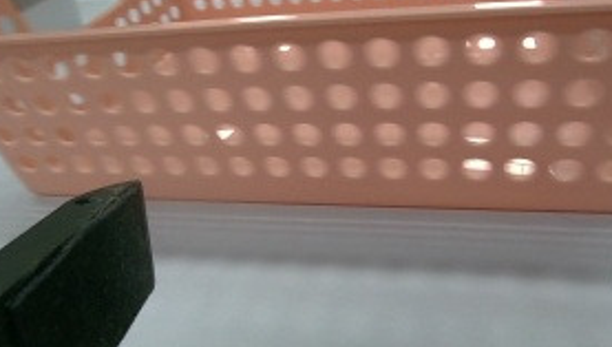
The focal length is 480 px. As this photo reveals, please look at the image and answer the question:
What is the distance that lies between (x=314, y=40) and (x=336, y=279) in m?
0.081

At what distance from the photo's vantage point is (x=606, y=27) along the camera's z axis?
0.394ft

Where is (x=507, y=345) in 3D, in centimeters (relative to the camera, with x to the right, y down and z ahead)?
(6.0, 5.1, 13.7)

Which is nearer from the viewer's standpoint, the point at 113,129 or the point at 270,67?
the point at 270,67

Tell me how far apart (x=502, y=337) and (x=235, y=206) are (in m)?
0.119

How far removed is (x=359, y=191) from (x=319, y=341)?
6.0cm

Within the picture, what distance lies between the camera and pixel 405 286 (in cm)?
16.1

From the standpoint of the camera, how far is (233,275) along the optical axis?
181 millimetres

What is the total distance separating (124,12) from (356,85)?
0.219 metres

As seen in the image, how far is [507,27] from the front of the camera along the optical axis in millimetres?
127

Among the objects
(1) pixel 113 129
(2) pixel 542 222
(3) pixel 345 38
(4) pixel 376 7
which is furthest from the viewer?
(4) pixel 376 7

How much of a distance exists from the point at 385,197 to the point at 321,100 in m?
0.049

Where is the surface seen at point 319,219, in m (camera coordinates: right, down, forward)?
(0.006, 0.019, 0.195)

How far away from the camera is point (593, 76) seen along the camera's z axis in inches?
5.14

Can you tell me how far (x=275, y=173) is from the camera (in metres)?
0.191

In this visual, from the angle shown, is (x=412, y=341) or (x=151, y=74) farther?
(x=151, y=74)

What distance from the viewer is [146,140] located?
0.646ft

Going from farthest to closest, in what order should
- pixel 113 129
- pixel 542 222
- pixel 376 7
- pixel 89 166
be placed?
pixel 376 7 → pixel 89 166 → pixel 113 129 → pixel 542 222

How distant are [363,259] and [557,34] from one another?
9.7 cm

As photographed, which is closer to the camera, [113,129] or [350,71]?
[350,71]

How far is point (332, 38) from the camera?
0.143 meters

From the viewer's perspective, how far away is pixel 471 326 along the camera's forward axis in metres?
0.145

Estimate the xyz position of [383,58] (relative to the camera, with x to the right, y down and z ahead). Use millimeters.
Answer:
(24, -35, 144)
